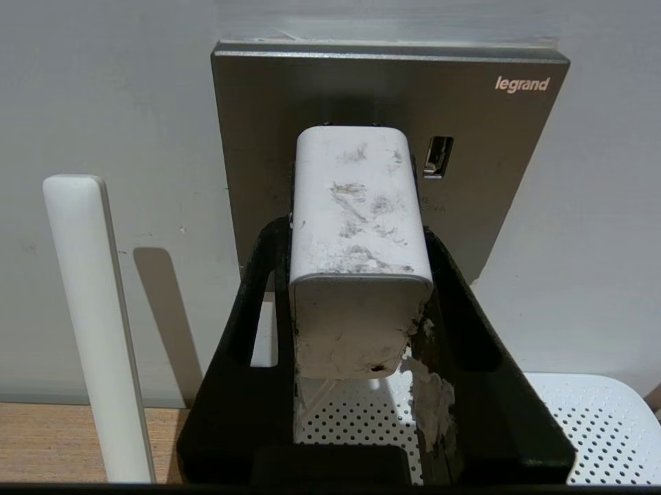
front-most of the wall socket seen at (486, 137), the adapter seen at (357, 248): the adapter
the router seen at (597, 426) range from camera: 0.20 meters
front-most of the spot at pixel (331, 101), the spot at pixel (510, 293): the spot at pixel (331, 101)
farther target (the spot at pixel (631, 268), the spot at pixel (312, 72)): the spot at pixel (631, 268)
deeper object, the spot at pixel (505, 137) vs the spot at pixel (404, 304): the spot at pixel (505, 137)
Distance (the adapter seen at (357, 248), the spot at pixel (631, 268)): 0.13 meters
